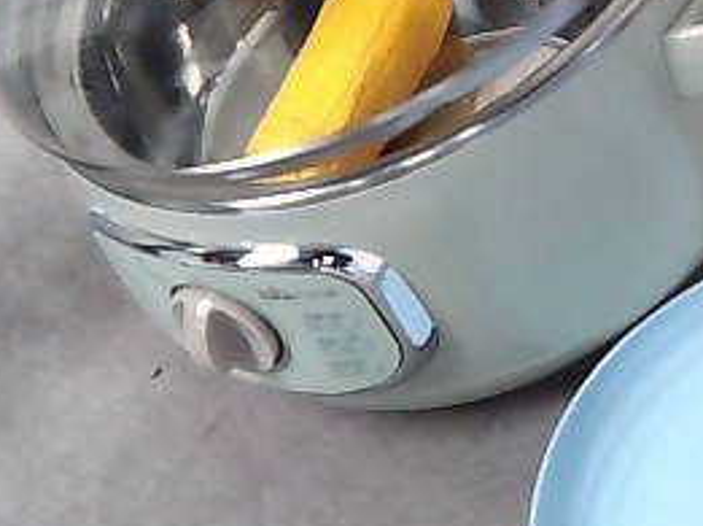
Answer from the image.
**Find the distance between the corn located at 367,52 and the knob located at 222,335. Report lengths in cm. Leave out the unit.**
11.8

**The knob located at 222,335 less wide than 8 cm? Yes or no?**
yes

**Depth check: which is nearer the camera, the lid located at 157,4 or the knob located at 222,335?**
knob

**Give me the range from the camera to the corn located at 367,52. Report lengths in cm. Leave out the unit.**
41.7

